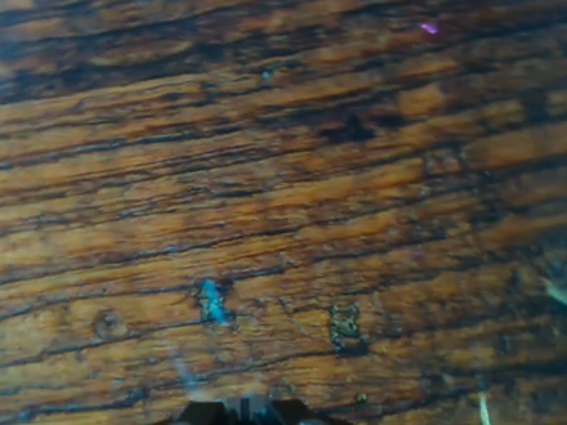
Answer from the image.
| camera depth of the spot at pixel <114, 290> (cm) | 38.4 |
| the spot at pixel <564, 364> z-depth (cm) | 40.2 |
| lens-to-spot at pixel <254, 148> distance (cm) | 38.1 |
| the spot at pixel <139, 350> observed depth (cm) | 38.8 |
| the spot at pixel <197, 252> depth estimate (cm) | 38.4 |
